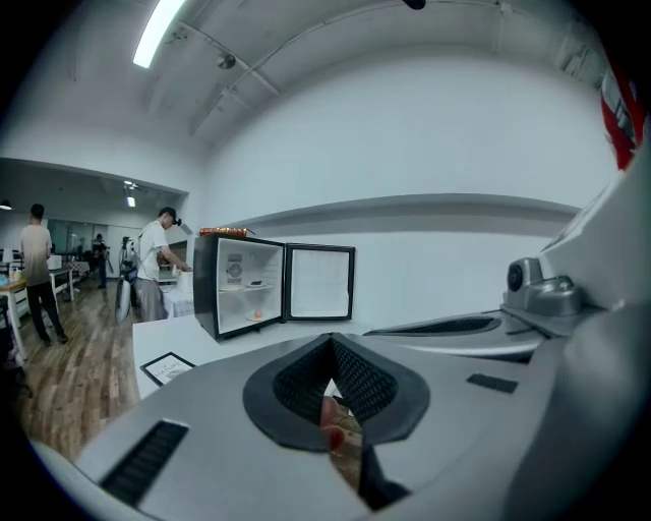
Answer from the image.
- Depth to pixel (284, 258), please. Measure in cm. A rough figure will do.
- Close to 90 cm.
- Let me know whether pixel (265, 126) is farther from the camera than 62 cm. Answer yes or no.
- yes
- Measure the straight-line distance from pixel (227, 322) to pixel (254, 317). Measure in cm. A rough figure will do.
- It comes to 15 cm.
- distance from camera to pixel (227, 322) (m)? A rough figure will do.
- The camera is 0.67 m from pixel (227, 322).
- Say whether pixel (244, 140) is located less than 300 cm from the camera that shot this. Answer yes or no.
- yes
